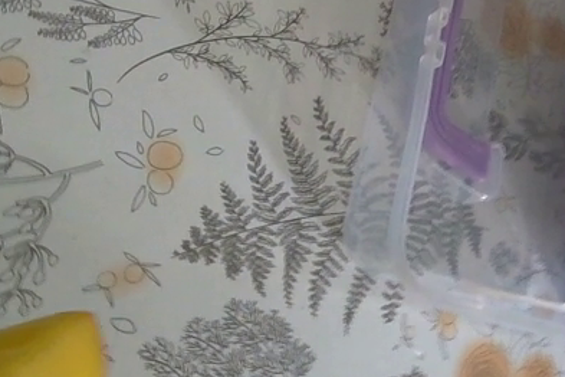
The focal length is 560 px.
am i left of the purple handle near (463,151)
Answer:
yes
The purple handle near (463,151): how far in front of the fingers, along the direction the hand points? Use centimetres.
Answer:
17.4 cm
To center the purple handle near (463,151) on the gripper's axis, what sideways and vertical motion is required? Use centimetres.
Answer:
right: 6.0 cm; down: 5.8 cm
